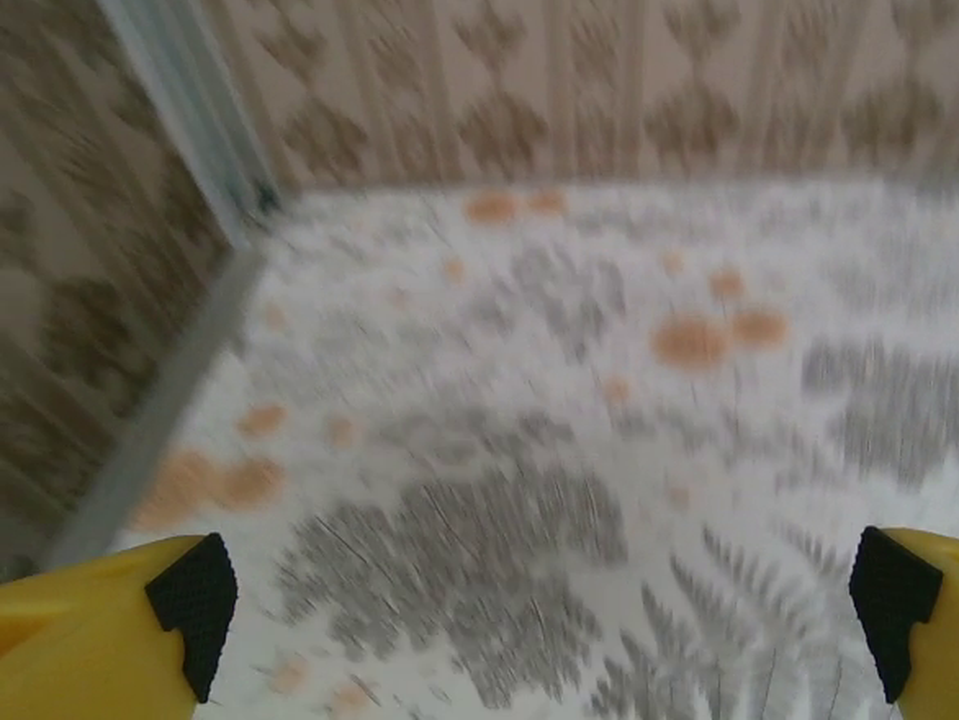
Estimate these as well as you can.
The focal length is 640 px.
sideways move needed to align with the wallpaper at x=405, y=58? (in cm)
Answer:
Left 9.2 centimeters
how far do the fingers have to go forward to get to the wallpaper at x=405, y=58
(in cm)
Answer:
42.3 centimeters
In the wrist-mounted camera's frame, is an up or a down shift needed to point at the wallpaper at x=405, y=58?
Answer:
Up
